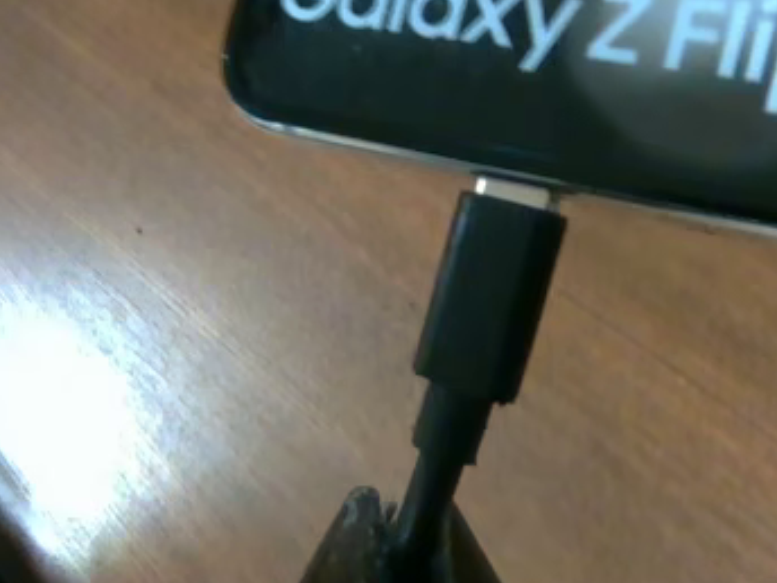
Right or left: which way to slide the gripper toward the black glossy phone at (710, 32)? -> Right
